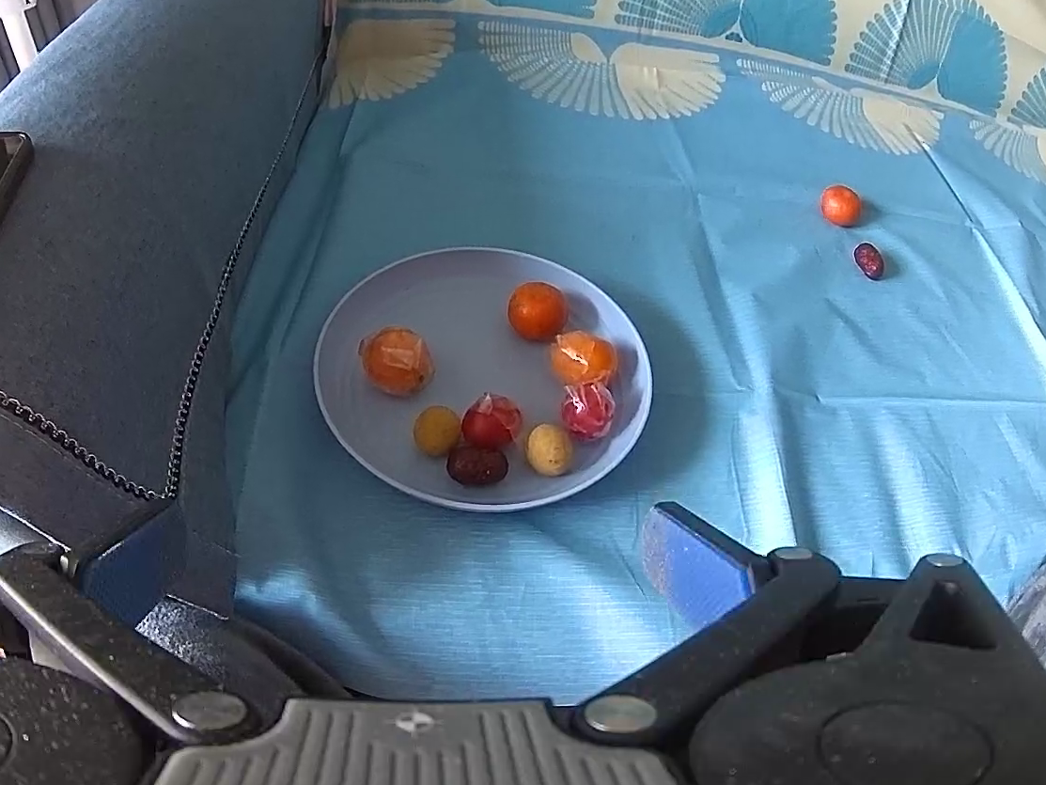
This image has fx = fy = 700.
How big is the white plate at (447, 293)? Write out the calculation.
True size ≈ 19.4 cm
Edge pixels: (314, 380), (650, 380)
Size in pixels = 650 − 314 = 336 px
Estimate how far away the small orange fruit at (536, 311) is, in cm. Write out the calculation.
True size ≈ 3.7 cm
Edge pixels: (507, 311), (568, 311)
Size in pixels = 568 − 507 = 61 px
Depth = focal length × true size ÷ size in pixels = 700 × 3.7 ÷ 61 = 42.5 cm
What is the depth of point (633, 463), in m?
0.38
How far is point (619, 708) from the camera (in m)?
0.06
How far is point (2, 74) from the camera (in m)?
0.77
